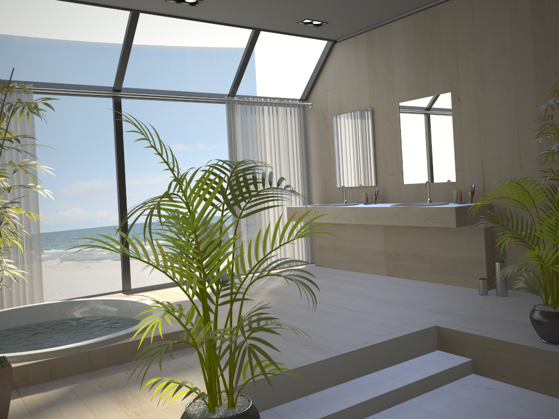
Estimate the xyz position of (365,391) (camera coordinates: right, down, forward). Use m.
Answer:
(0.49, 1.04, 3.09)

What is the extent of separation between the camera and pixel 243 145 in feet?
20.5

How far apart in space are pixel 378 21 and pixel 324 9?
787 mm

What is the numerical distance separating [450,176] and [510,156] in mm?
660

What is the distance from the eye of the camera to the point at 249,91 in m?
16.7

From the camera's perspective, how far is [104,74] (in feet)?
50.0

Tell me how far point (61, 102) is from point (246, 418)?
1468cm

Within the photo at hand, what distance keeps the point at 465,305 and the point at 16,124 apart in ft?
13.8

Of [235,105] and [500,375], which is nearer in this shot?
[500,375]

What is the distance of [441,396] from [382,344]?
45 centimetres

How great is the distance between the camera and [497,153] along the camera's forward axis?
15.5 ft

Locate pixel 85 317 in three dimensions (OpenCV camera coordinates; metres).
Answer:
(-1.63, 0.90, 4.48)

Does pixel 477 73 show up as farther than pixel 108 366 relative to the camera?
Yes

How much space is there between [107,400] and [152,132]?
13.9 metres

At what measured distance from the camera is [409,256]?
17.9ft

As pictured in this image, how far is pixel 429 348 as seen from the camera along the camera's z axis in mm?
3692

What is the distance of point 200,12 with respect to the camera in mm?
5017

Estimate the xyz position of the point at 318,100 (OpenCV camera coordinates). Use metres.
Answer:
(0.50, -1.38, 6.64)

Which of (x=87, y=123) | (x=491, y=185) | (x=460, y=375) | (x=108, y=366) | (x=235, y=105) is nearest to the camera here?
(x=108, y=366)

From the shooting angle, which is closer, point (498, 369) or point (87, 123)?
point (498, 369)

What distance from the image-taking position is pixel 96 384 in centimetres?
293

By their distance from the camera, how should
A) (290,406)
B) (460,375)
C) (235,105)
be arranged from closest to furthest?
(290,406) < (460,375) < (235,105)

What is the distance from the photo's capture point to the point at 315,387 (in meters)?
3.10
